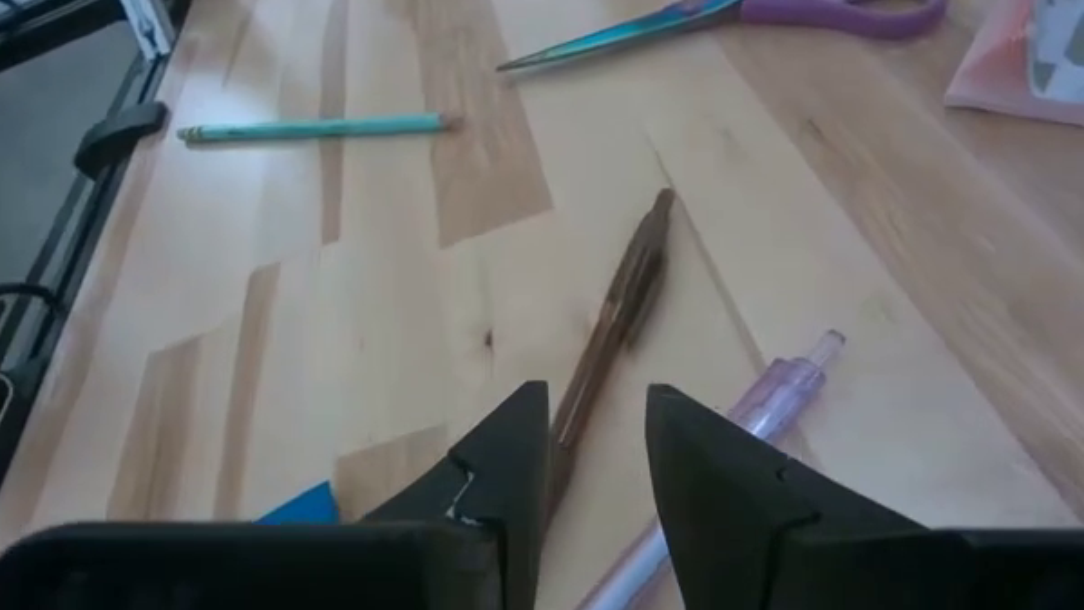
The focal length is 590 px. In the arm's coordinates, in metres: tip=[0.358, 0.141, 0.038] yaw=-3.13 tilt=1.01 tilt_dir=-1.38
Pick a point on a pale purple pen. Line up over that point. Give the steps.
Pale purple pen: pixel (784, 390)
Spot straight below the gripper: (642, 497)
Offset right in the picture: about 0.040 m
Offset up in the picture: about 0.025 m
Picture right, in the arm's axes = (cos(yaw), sin(yaw)) = (cos(-3.13), sin(-3.13)) = (-1.000, -0.012)
Picture up, in the arm's axes = (-sin(yaw), cos(yaw)) = (0.012, -1.000)
Move = offset right * picture right + offset up * picture up = 0.040 * (-1.000, -0.012) + 0.025 * (0.012, -1.000) = (-0.040, -0.025) m
Target = tip + move = (0.358, 0.141) + (-0.040, -0.025) = (0.318, 0.116) m
Length of the move = sqrt((-0.040)^2 + (-0.025)^2) = 0.047 m
Lined up before moving (within 0.02 m)? 0.047 >= 0.02, so no
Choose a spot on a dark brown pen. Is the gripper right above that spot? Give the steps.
Dark brown pen: pixel (639, 276)
Spot straight below the gripper: (642, 497)
Offset right in the picture: about 0.006 m
Offset up in the picture: about 0.069 m
Picture right, in the arm's axes = (cos(yaw), sin(yaw)) = (cos(-3.13), sin(-3.13)) = (-1.000, -0.012)
Picture up, in the arm's axes = (-sin(yaw), cos(yaw)) = (0.012, -1.000)
Move = offset right * picture right + offset up * picture up = 0.006 * (-1.000, -0.012) + 0.069 * (0.012, -1.000) = (-0.005, -0.069) m
Target = tip + move = (0.358, 0.141) + (-0.005, -0.069) = (0.353, 0.072) m
Length of the move = sqrt((-0.005)^2 + (-0.069)^2) = 0.069 m
Lined up (within 0.02 m)? 0.069 >= 0.02, so no
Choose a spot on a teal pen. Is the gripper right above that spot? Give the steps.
Teal pen: pixel (426, 122)
Spot straight below the gripper: (642, 497)
Offset right in the picture: about -0.084 m
Offset up in the picture: about 0.181 m
Picture right, in the arm's axes = (cos(yaw), sin(yaw)) = (cos(-3.13), sin(-3.13)) = (-1.000, -0.012)
Picture up, in the arm's axes = (-sin(yaw), cos(yaw)) = (0.012, -1.000)
Move = offset right * picture right + offset up * picture up = -0.084 * (-1.000, -0.012) + 0.181 * (0.012, -1.000) = (0.086, -0.180) m
Target = tip + move = (0.358, 0.141) + (0.086, -0.180) = (0.444, -0.039) m
Length of the move = sqrt(0.086^2 + (-0.180)^2) = 0.199 m
Lined up (within 0.02 m)? 0.199 >= 0.02, so no
